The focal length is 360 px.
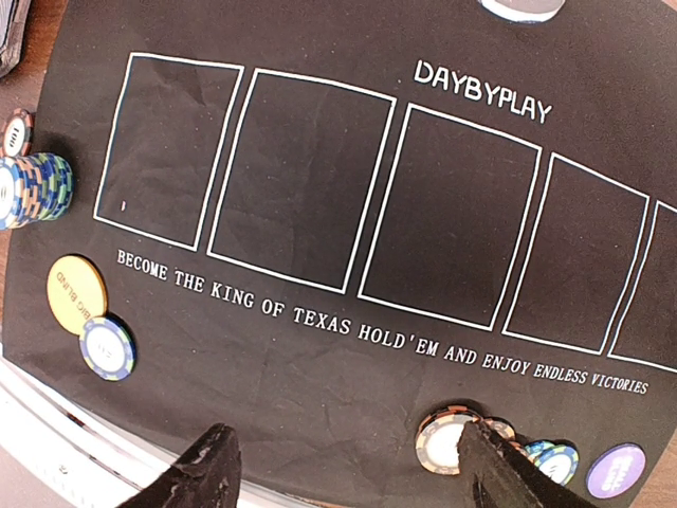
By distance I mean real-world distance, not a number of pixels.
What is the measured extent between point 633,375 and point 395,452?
15.7 cm

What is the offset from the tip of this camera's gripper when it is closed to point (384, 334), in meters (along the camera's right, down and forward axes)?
(0.018, -0.014, 0.079)

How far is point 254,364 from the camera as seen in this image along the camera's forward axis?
0.574ft

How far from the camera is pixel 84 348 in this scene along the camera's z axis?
0.173 meters

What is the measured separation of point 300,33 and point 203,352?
0.171 m

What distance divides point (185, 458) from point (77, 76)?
0.216 meters

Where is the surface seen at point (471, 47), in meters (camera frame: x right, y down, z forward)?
(0.064, -0.102, 0.153)

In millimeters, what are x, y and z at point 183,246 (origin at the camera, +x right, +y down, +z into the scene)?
(-81, -2, 170)

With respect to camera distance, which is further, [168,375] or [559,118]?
[168,375]

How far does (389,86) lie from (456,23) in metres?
0.052

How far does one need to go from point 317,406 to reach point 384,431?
39 millimetres

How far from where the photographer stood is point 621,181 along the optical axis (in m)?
0.154

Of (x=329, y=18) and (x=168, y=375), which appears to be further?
(x=168, y=375)

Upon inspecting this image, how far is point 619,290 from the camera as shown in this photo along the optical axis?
0.161 meters

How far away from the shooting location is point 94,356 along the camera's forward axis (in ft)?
0.568

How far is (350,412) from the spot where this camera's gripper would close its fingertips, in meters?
0.089

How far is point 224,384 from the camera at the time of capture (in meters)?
0.176

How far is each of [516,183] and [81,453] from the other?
0.342 metres

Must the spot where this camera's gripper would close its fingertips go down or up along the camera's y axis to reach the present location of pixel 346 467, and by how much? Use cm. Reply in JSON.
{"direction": "down", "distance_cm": 6.7}

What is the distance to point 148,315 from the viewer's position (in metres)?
0.175

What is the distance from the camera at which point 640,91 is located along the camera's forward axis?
0.477 feet

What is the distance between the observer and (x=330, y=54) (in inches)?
6.18

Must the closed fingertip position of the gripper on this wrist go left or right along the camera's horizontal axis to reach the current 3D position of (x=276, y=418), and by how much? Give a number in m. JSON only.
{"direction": "left", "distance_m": 0.037}

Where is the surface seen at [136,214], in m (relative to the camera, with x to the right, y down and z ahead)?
(-0.110, -0.019, 0.169)
